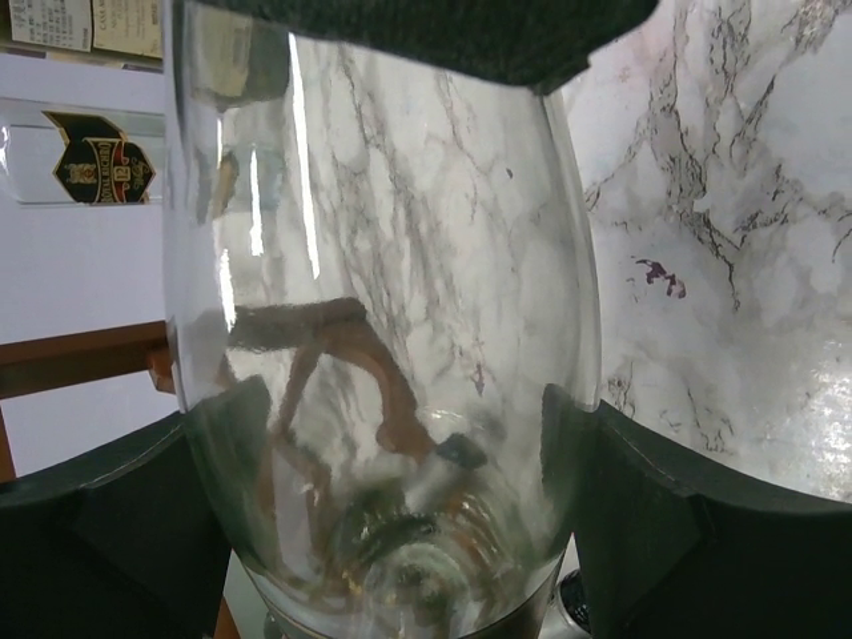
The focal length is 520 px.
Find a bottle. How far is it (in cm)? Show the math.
Pixel: (67, 156)
Edge pixels: (82, 108), (82, 204)
Span in the image = 204 - 108 = 96 px
True span ≈ 7.4 cm
Distance = focal length × true span / span in the image = 520 × 7.4 / 96 = 40.1 cm
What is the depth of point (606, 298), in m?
0.25
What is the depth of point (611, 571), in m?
0.10
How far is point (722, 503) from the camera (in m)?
0.06
